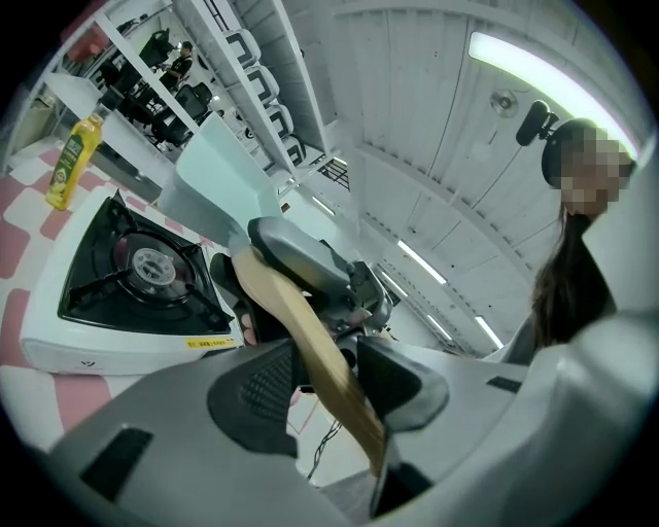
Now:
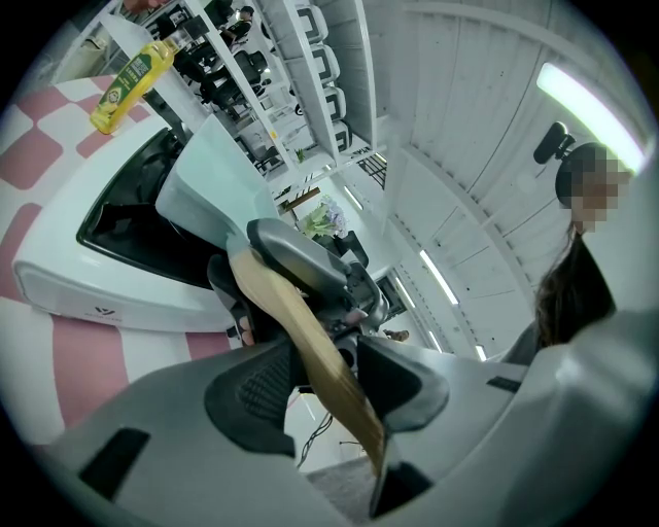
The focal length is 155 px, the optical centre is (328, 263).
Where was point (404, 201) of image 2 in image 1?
[371, 198]
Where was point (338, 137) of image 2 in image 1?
[290, 152]
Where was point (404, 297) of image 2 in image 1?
[395, 289]
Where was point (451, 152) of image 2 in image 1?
[404, 142]
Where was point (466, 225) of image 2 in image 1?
[435, 207]
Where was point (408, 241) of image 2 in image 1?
[384, 235]
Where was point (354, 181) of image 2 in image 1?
[320, 189]
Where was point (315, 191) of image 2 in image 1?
[285, 207]
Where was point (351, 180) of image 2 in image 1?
[317, 189]
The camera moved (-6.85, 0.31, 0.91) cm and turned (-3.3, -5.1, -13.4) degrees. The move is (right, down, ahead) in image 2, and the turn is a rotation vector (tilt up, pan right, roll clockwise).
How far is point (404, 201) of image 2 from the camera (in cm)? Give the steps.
Same point in image 1: (371, 198)
Lens distortion: too large to triangulate
Depth by eye ≈ 309.0 cm
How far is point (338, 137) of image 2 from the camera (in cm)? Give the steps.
Same point in image 1: (290, 152)
Lens distortion: too large to triangulate
Depth by eye ≈ 118.4 cm
